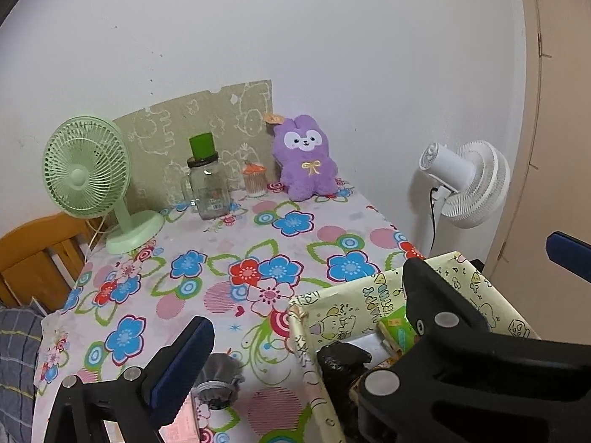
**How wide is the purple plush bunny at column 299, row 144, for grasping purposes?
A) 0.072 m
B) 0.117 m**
B)

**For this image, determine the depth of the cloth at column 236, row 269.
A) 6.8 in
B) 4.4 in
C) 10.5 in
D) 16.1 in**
D)

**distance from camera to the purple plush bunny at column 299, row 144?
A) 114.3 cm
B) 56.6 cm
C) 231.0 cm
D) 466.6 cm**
B)

